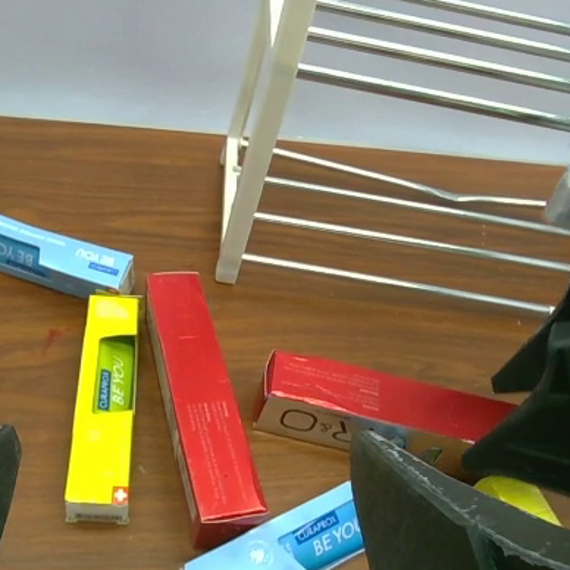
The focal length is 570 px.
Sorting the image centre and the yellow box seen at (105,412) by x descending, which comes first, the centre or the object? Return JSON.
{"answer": "the centre"}

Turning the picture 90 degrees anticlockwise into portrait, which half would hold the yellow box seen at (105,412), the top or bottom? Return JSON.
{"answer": "bottom"}

